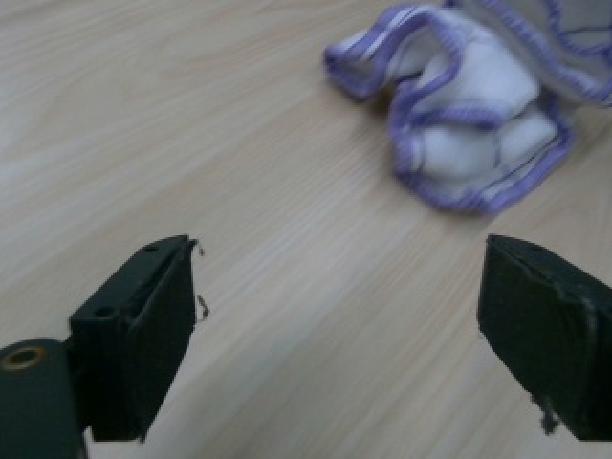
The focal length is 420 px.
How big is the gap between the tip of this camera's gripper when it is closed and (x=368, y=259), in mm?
47

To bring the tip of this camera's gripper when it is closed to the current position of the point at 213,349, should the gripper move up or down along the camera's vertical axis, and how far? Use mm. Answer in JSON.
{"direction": "down", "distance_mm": 30}

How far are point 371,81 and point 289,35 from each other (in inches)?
2.76

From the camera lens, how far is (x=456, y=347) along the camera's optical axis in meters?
0.143

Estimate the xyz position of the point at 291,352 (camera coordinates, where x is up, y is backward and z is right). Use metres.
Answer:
(-0.040, -0.134, -0.005)

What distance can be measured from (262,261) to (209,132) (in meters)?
0.068

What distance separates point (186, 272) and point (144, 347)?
0.074 ft

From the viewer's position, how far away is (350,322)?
14.3cm

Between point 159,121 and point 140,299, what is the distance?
5.20 inches

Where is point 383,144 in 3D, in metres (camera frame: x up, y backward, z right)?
(0.040, -0.195, 0.036)

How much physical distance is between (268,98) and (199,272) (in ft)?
0.324

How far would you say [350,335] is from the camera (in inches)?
5.51

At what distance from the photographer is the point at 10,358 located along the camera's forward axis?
2.41 inches

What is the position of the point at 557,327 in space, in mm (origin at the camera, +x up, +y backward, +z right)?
(-17, -71, 43)

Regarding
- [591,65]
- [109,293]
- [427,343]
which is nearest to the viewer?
[109,293]

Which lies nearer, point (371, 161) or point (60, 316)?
point (60, 316)

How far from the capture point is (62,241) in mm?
144

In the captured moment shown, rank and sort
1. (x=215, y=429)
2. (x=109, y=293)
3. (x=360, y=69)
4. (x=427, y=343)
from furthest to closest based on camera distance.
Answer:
(x=360, y=69), (x=427, y=343), (x=215, y=429), (x=109, y=293)

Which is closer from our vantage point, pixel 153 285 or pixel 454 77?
pixel 153 285

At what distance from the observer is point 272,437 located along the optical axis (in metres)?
0.119

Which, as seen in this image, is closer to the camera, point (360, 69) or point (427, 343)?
point (427, 343)

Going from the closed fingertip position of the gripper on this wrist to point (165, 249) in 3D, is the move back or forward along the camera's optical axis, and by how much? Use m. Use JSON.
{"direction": "back", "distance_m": 0.028}

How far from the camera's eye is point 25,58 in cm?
19.4

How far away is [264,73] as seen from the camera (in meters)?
0.212

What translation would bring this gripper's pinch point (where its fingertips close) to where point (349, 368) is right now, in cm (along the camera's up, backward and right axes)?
(-3.7, -2.0, 0.5)

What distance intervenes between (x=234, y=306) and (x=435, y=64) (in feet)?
0.414

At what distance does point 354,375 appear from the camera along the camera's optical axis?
5.21 inches
